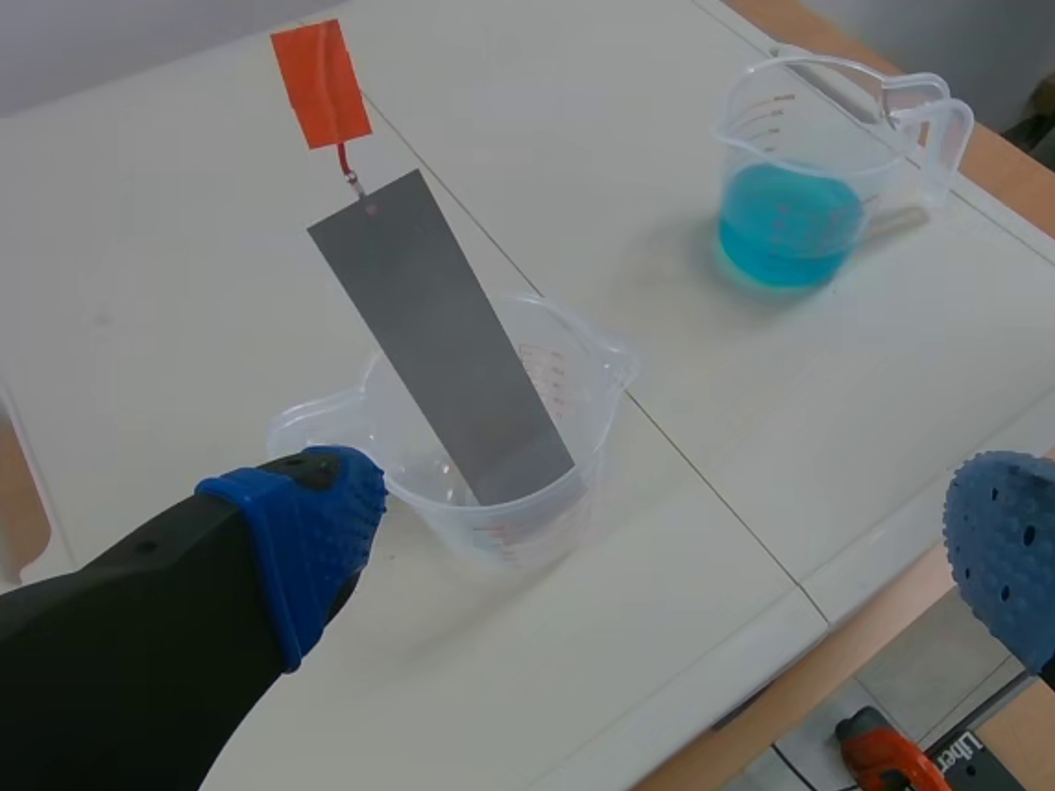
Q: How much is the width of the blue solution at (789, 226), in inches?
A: It measures about 2.8 in.
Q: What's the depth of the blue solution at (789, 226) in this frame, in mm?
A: I'd estimate 365 mm.
